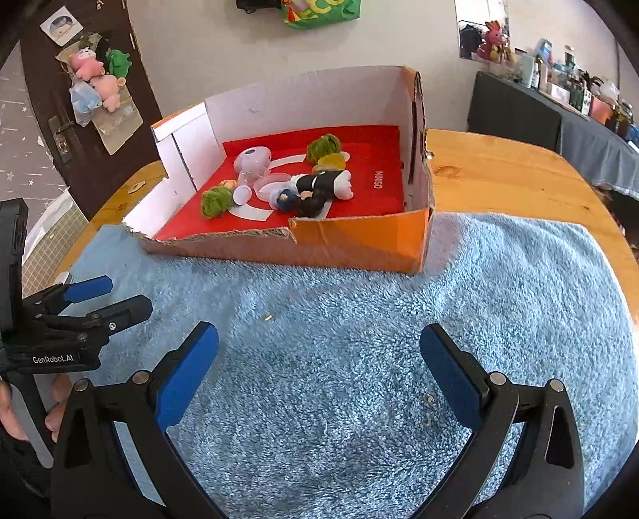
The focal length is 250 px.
<question>Depth order question: does the point at x=451, y=210 come after the point at x=322, y=272 going away from the camera?</question>
<answer>yes</answer>
<question>In terms of distance to the camera, which is greater: the point at x=294, y=329 or the point at x=368, y=137?</question>
<answer>the point at x=368, y=137</answer>
<question>Work out how far the point at x=269, y=331 is from the camera's viewpoint. In meters, please.</question>
<answer>0.146 m</answer>
<question>Estimate the distance from the camera to the point at x=131, y=304. In meters, please.</question>
<answer>0.130 m</answer>
<question>What's the distance to the point at x=258, y=372 from the camera position (meters)?</question>
<answer>0.130 m</answer>
<question>What's the distance between the point at x=451, y=210 and the point at x=131, y=304 (meters)?</question>
<answer>0.269 m</answer>
<question>How far from the point at x=322, y=272 is the point at x=368, y=137 (meters)?</question>
<answer>0.203 m</answer>
